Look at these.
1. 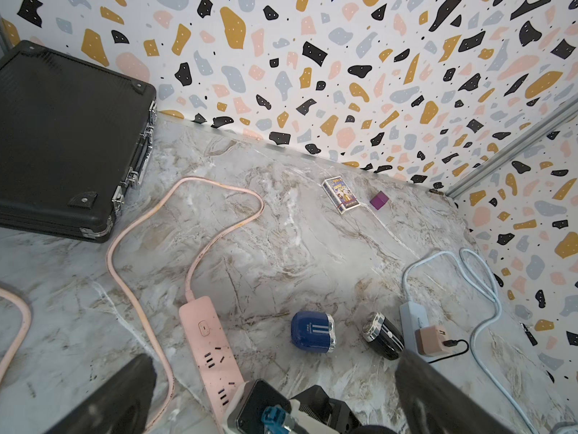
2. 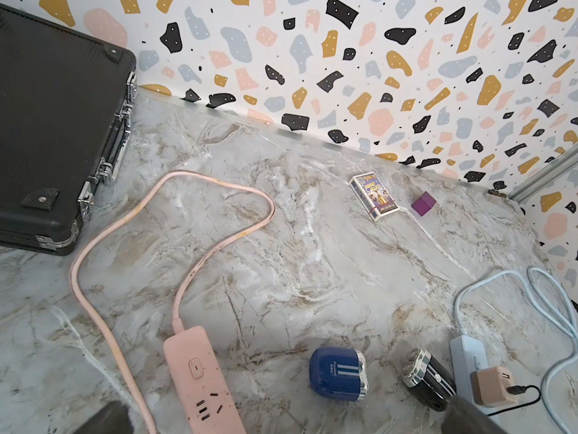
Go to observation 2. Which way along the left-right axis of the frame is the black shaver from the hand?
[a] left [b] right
b
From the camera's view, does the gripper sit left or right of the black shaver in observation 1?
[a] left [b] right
a
